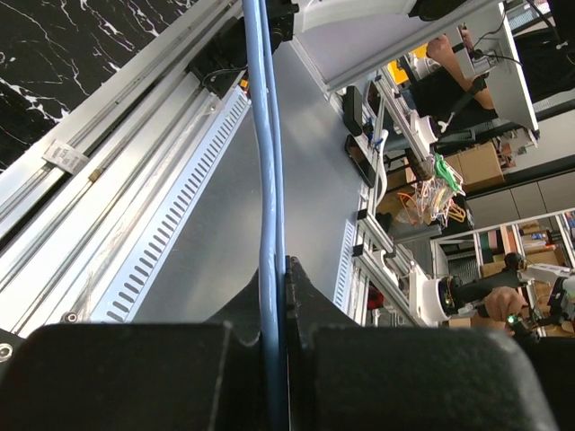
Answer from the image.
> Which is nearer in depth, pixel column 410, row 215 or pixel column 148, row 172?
Pixel column 148, row 172.
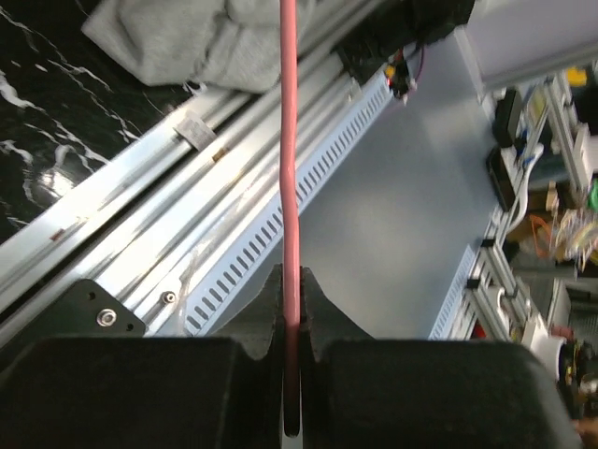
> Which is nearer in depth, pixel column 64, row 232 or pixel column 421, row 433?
Pixel column 421, row 433.
